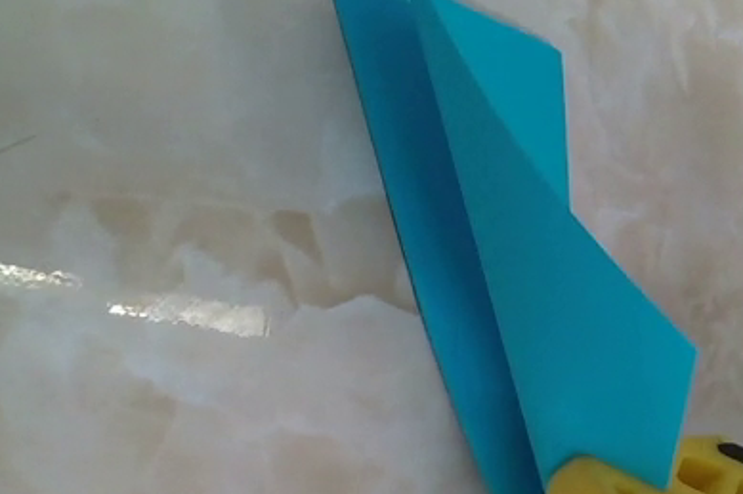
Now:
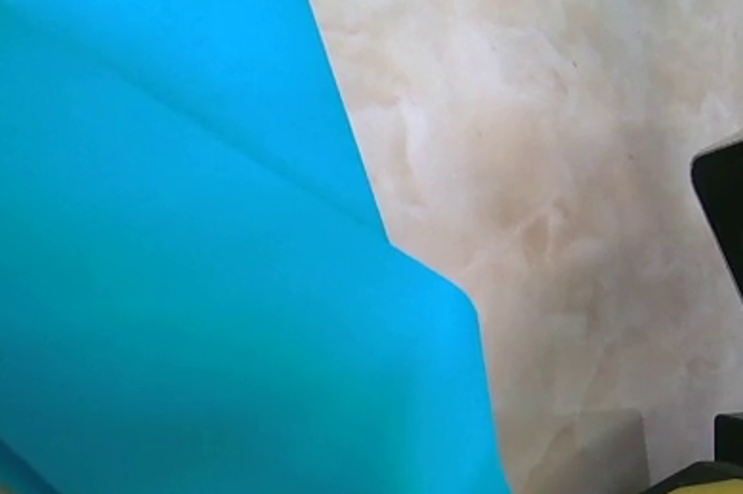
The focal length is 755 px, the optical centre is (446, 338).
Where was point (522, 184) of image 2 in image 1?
[700, 282]
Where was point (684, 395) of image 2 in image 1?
[742, 435]
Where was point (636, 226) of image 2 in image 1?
out of view
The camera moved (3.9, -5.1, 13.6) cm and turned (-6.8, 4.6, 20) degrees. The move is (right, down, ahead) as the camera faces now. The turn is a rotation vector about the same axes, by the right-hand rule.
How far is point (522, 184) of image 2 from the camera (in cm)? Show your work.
Same point in image 1: (700, 282)
Lens distortion: small
Without the rotation = (700, 282) rotated by (6.8, -4.6, -20) degrees = (590, 121)
Parallax in x = 590 − 522 = 68 px
Pixels from centre = 590 − 446 = 144 px
Depth = (focal length × move right − pixels from centre × move ahead) / parallax = (755 × 3.9 − 144 × 13.6) / 68 = (2944.5 − 1958.4) / 68 = 986.1 / 68 = 14.5 cm
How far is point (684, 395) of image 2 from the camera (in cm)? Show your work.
Same point in image 1: (742, 435)
Lens distortion: small
Without the rotation = (742, 435) rotated by (6.8, -4.6, -20) degrees = (675, 252)
Parallax in y = 252 − 395 = -143 px
Pixels from centre = 252 − 338 = -86 px
Depth = (focal length × move down − pixels from centre × move ahead) / parallax = (755 × (-5.1) − (-86) × 13.6) / (-143) = (-3850.5 − (-1169.6)) / (-143) = -2680.9 / (-143) = 18.7 cm
